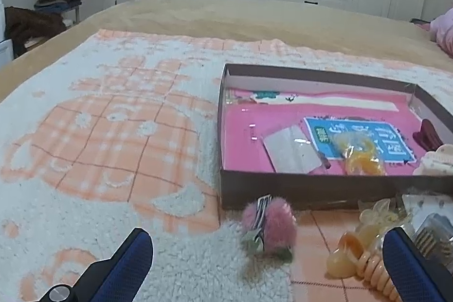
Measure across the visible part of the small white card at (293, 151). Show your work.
Physical span ≈ 4.0 cm
Opposite edges: (272, 162), (311, 143)
Span in the image = √((311 − 272)² + (162 − 143)²) = 43 px
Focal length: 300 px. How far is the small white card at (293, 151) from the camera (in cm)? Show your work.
Depth = focal length × physical span / span in the image = 300 × 4.0 / 43 = 27.9 cm
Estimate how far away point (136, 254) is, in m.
0.09
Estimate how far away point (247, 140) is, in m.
0.31
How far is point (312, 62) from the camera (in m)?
0.53
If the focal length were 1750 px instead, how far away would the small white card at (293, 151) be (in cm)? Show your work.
Depth = focal length × physical span / span in the image = 1750 × 4.0 / 43 = 162.8 cm
